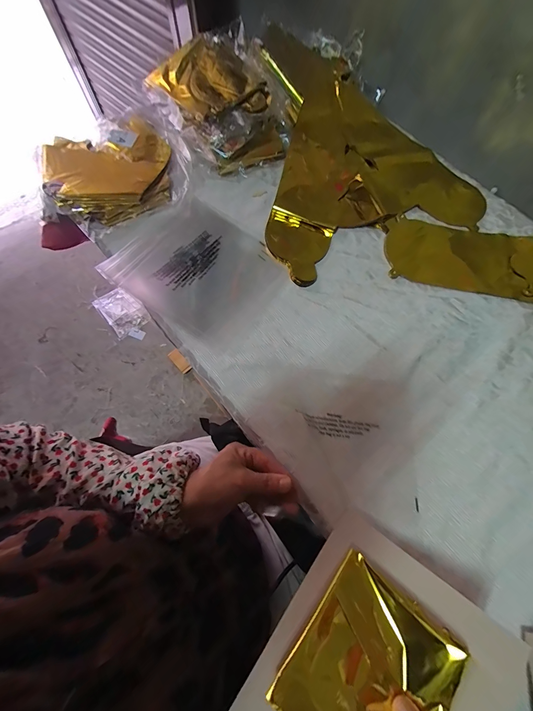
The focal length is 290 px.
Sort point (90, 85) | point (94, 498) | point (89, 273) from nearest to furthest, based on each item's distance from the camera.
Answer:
point (94, 498), point (90, 85), point (89, 273)

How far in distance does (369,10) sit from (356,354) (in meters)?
0.601

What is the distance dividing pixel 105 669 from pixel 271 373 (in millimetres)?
290

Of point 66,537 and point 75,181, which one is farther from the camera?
point 75,181

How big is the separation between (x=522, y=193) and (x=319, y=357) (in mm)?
460

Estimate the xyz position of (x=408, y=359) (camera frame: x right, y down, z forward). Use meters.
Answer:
(0.201, 0.006, 0.417)

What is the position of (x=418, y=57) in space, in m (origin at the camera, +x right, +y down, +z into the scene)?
(0.260, -0.511, 0.504)

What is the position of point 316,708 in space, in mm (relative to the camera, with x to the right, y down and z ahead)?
(38, 267, 222)

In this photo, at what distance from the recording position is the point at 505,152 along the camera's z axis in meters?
0.487

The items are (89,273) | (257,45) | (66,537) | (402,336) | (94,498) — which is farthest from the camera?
(89,273)

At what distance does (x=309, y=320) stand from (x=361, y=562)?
293mm

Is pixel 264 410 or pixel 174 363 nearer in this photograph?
pixel 264 410

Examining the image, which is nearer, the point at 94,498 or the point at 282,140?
the point at 94,498

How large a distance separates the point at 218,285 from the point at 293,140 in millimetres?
305

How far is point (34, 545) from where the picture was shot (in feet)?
0.695

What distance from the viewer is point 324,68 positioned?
20.79 inches

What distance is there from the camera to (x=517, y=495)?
1.148 feet

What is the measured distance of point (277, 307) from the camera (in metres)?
0.432

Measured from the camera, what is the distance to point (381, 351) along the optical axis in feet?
1.379

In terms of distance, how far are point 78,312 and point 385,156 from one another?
1.284 metres

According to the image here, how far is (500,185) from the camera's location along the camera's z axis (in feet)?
1.685

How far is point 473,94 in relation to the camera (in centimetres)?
47.8

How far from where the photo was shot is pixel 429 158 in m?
0.538
